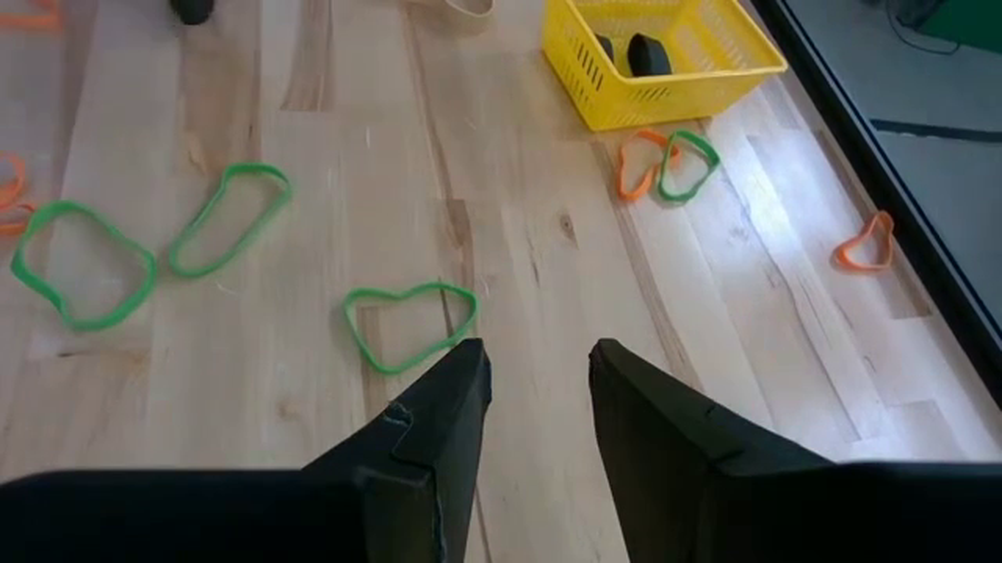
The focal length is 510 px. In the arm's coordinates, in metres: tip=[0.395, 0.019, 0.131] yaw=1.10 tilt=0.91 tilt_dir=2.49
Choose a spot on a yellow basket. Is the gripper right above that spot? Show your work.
Yellow basket: at (627, 97)
Going straight down, the gripper lands at: (452, 471)
Error right in the picture ≈ 0.093 m
Error up in the picture ≈ 0.220 m
Picture right, in the arm's axes = (cos(yaw), sin(yaw)) = (cos(1.10), sin(1.10)) = (0.454, 0.891)
Picture up, in the arm's axes = (-sin(yaw), cos(yaw)) = (-0.891, 0.454)
Move = error right × picture right + error up × picture up = 0.093 × (0.454, 0.891) + 0.220 × (-0.891, 0.454) = (-0.154, 0.183) m
Goal = tip + move = (0.395, 0.019) + (-0.154, 0.183) = (0.241, 0.202) m
Distance to move = √((-0.154)² + 0.183²) = 0.239 m
Lined up (within 0.02 m)? 0.239 ≥ 0.02, so no
